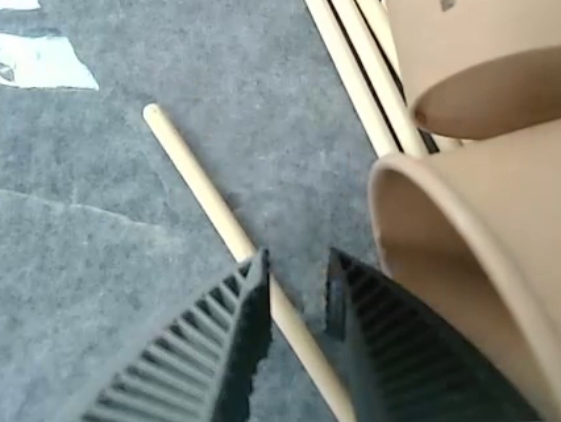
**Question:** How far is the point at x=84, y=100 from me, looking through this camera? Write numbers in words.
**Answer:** seventeen centimetres

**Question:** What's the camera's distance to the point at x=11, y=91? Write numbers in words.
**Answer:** seventeen centimetres

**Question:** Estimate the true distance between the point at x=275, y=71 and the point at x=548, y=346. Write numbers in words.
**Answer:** eleven centimetres

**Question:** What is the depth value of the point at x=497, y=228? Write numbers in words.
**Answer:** eight centimetres

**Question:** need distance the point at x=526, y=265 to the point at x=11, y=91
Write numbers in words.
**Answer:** fifteen centimetres

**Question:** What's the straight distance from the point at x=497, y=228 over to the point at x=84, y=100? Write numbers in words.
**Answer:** thirteen centimetres

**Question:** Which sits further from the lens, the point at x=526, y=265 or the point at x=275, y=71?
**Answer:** the point at x=275, y=71

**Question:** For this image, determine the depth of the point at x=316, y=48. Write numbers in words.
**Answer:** sixteen centimetres

